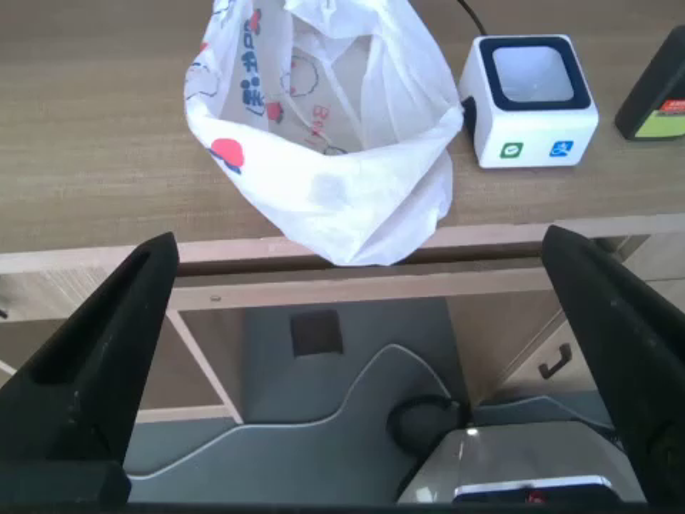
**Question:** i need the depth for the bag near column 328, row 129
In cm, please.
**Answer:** 46.7

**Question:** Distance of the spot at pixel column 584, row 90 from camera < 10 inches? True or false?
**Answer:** False.

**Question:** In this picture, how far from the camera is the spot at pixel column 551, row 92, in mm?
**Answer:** 422

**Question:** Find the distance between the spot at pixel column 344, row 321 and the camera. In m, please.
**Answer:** 1.123

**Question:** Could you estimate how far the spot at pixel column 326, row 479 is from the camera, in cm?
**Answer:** 94.3

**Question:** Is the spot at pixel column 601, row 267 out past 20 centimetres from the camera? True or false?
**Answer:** False.

